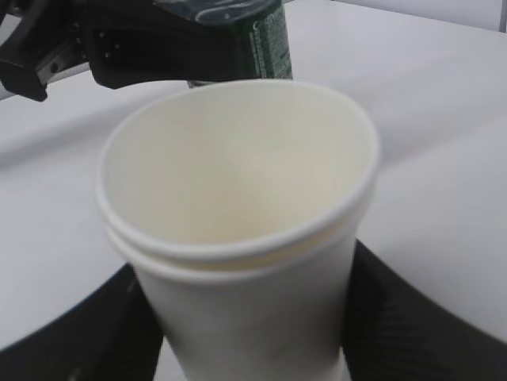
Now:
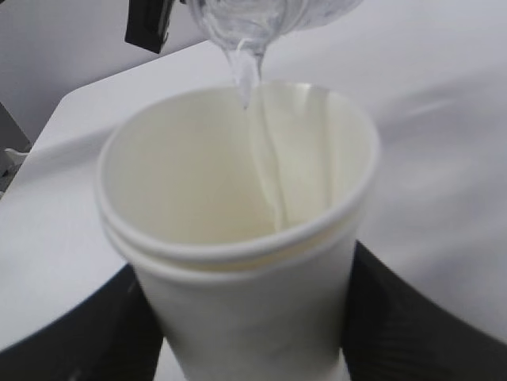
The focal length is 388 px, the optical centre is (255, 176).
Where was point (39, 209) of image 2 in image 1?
out of view
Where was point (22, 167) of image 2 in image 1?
out of view
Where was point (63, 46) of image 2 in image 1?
out of view
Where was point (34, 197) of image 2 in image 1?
out of view
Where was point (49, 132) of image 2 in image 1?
out of view
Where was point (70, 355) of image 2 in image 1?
on the gripper
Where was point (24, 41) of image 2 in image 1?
out of view
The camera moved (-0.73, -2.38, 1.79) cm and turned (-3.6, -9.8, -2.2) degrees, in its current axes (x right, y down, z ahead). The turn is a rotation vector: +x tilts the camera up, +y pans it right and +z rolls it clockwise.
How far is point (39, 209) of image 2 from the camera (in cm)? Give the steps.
Match in image 1: out of view, so can't triangulate
Depth by eye: about 38.0 cm
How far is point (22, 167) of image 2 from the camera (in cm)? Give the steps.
Match in image 1: out of view, so can't triangulate
Depth by eye: about 48.5 cm
